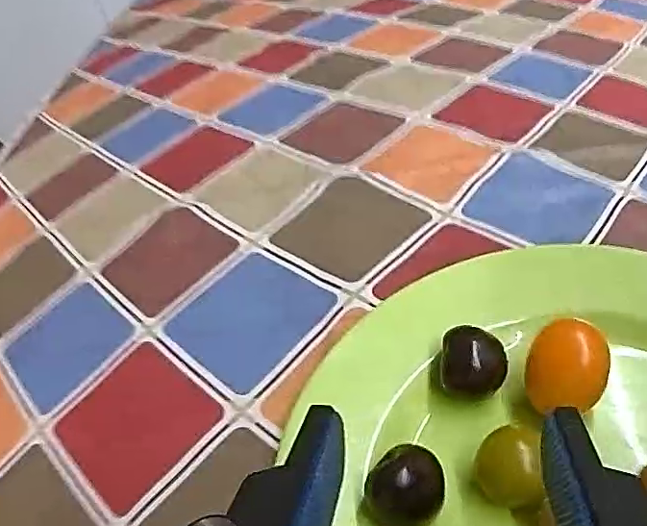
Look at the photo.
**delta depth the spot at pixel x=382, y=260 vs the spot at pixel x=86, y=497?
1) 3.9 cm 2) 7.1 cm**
2

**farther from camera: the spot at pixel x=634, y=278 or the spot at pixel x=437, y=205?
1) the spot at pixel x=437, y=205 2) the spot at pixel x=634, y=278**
1

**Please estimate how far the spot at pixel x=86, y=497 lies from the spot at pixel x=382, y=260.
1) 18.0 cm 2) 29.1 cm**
1

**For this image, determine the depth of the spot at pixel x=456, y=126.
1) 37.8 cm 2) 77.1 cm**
1

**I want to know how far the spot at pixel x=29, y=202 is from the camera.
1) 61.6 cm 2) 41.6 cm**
2

